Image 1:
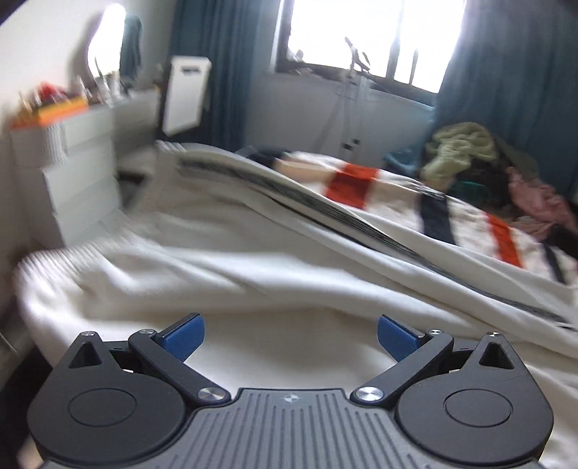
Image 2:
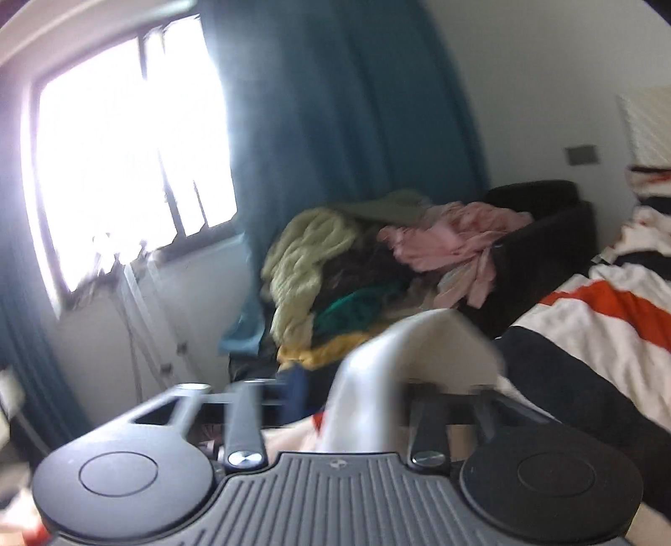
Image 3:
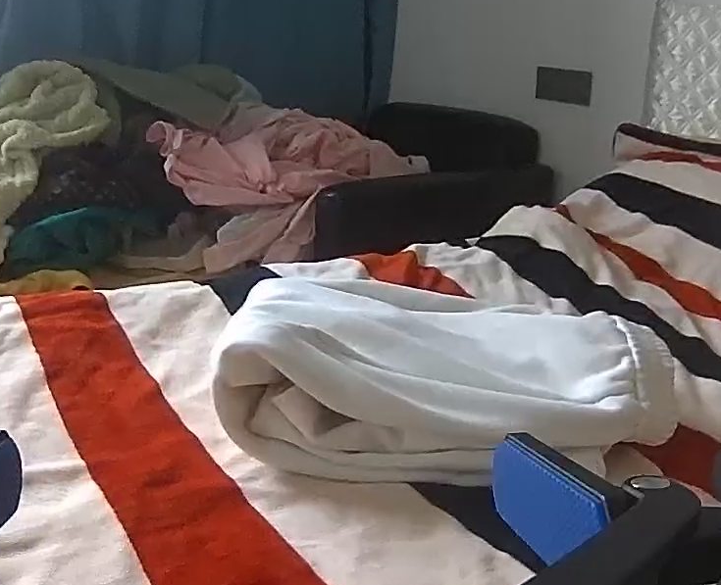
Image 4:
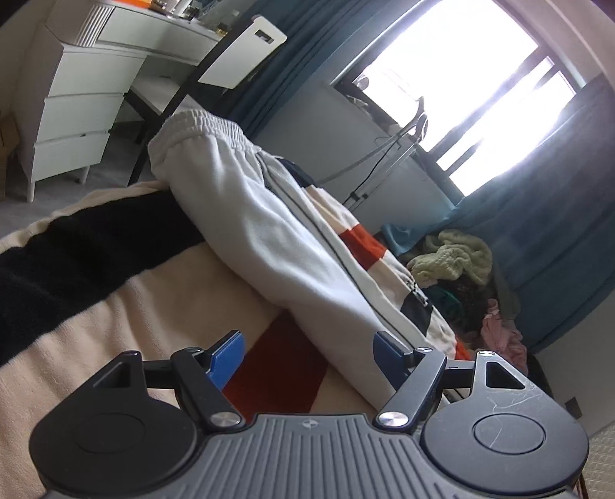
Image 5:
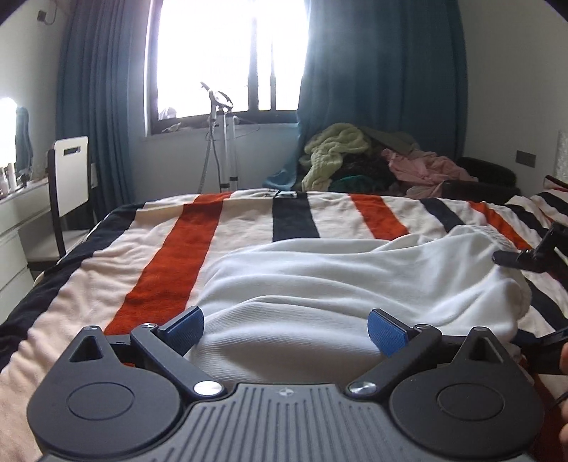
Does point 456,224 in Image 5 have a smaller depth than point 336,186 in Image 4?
yes
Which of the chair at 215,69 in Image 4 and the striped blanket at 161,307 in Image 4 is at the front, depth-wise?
the striped blanket
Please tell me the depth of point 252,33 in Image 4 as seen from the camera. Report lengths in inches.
around 32.4 inches
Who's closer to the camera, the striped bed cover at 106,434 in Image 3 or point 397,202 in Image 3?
the striped bed cover at 106,434 in Image 3
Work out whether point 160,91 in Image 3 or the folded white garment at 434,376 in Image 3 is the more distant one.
point 160,91 in Image 3
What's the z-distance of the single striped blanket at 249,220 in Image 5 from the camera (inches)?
around 23.1 inches
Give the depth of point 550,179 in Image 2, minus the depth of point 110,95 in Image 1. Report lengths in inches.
8.1 inches
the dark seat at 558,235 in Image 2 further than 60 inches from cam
no
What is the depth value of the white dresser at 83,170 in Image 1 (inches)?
around 31.3 inches
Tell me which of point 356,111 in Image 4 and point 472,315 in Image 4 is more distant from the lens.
point 356,111 in Image 4
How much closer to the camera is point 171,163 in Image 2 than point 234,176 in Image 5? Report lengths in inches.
15.6 inches
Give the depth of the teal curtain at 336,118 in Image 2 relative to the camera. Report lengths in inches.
around 50.3 inches
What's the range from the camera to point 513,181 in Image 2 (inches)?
around 58.0 inches
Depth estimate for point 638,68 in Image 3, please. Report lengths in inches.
around 62.2 inches
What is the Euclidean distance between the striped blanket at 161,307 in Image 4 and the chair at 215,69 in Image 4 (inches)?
around 43.8 inches
